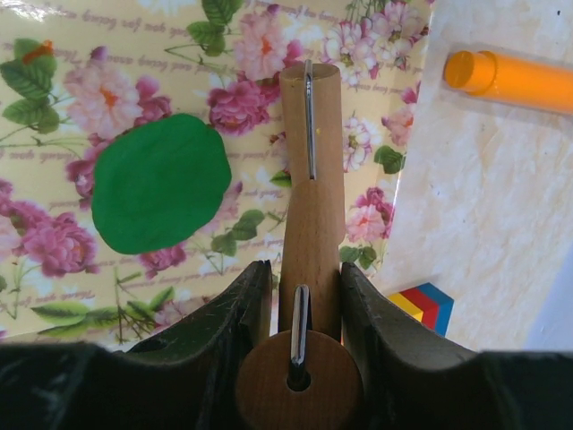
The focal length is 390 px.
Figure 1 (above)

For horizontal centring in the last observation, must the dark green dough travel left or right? right
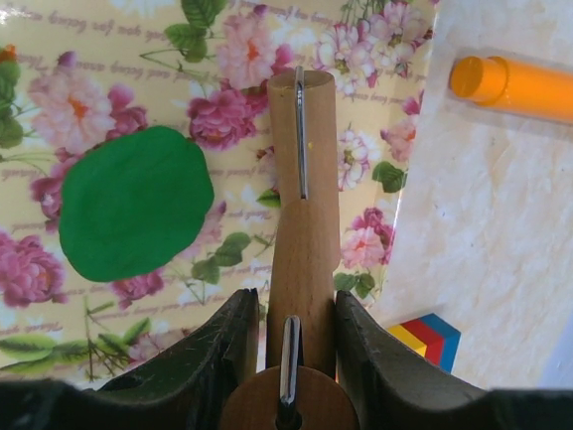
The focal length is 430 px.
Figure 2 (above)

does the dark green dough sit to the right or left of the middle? left
